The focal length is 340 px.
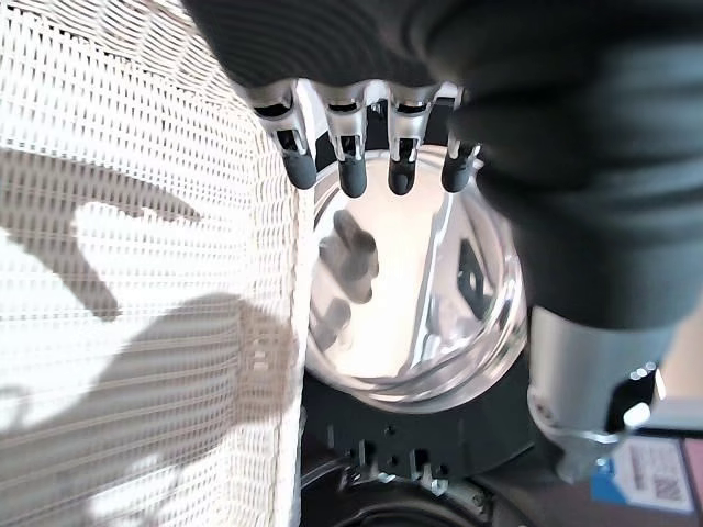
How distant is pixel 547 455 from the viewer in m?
0.09

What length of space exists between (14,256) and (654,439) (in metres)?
0.51

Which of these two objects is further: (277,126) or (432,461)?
(432,461)

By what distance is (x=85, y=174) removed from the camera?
240 millimetres

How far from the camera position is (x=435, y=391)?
1.129ft

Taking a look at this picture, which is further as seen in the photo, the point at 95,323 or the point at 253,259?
the point at 253,259

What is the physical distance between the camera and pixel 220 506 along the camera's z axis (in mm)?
330

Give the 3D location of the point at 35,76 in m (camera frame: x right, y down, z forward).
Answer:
(-0.208, -0.132, 0.217)

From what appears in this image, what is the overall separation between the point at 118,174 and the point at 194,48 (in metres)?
0.11

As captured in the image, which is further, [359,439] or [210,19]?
[359,439]

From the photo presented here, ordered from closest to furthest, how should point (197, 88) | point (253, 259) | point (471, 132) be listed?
point (471, 132), point (197, 88), point (253, 259)

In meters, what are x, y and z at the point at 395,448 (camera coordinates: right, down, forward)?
(0.039, 0.178, 0.366)

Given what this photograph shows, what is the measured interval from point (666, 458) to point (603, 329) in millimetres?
356

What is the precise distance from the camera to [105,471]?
0.837 feet

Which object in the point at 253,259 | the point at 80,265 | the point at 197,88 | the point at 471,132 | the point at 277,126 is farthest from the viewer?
the point at 253,259

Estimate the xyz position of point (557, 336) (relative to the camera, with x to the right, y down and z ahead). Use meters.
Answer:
(0.039, 0.011, 0.068)

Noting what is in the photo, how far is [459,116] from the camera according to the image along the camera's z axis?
0.06m

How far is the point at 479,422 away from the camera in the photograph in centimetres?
32.7

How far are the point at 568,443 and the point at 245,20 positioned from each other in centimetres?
11.4

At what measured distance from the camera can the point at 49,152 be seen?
0.736 feet

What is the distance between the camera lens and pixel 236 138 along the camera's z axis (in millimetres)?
332

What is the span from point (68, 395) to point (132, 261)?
4.00 inches

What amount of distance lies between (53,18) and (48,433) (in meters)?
0.27
